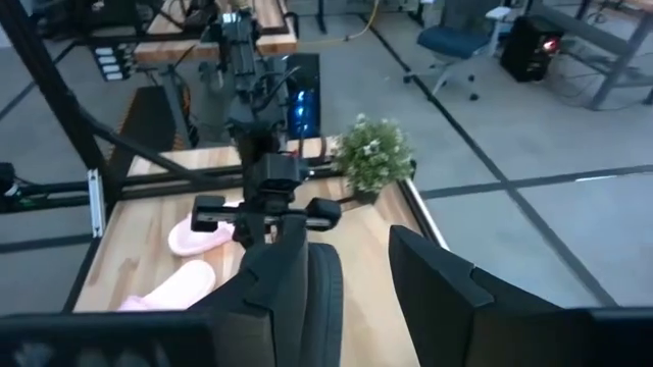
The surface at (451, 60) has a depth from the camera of 2.871 m.
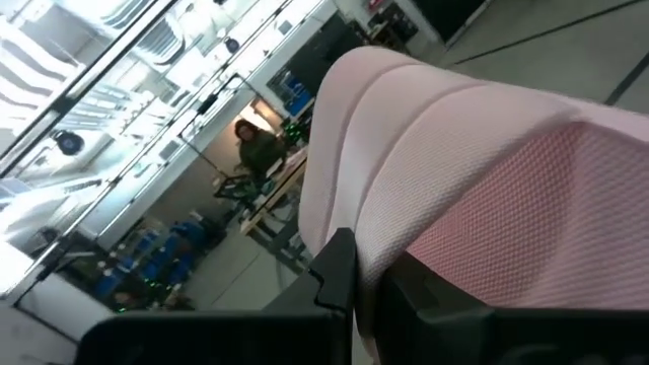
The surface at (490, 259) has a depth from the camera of 0.119 m.
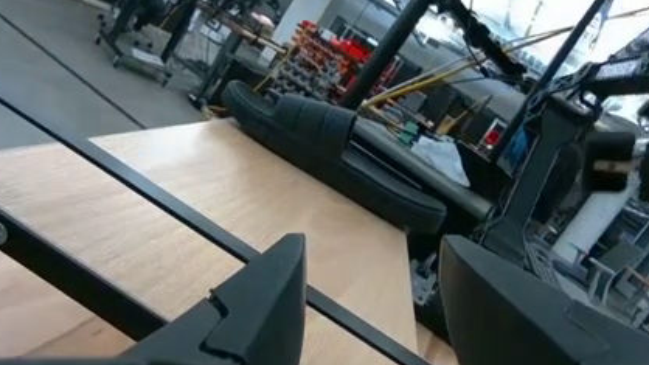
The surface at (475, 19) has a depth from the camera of 1.241 m.
